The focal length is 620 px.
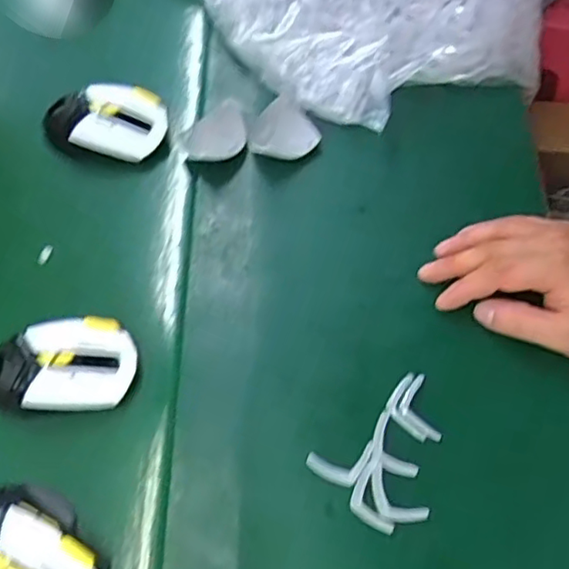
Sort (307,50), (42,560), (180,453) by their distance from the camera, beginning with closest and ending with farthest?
(42,560) < (180,453) < (307,50)

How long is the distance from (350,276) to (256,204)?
0.102m

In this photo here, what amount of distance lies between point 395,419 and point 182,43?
50.7 centimetres

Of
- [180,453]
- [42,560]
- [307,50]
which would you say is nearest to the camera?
[42,560]

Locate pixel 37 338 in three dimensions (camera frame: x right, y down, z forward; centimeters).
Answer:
(-17.9, 4.0, 45.3)

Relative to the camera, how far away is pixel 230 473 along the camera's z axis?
42.9 centimetres

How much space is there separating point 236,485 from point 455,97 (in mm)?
396

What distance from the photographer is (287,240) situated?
503mm

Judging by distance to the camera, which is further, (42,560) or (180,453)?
(180,453)

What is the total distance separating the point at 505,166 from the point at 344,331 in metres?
0.253

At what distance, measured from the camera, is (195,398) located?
0.456m

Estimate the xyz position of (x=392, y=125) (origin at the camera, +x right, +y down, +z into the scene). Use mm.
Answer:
(98, -143, 553)

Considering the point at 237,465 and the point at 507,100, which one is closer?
the point at 237,465

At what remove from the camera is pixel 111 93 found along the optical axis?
0.549 metres

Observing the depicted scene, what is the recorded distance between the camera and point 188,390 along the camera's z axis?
460mm

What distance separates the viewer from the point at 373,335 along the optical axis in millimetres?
460

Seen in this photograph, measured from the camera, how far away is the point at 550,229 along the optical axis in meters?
0.461

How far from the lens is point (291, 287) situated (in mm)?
478

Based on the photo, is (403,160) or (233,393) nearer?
(233,393)

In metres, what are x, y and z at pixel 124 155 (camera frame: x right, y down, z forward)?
(-0.140, -0.113, 0.548)

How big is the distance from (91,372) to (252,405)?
4.70 inches

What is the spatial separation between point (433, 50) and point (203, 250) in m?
0.277

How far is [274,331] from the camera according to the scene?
46.1cm
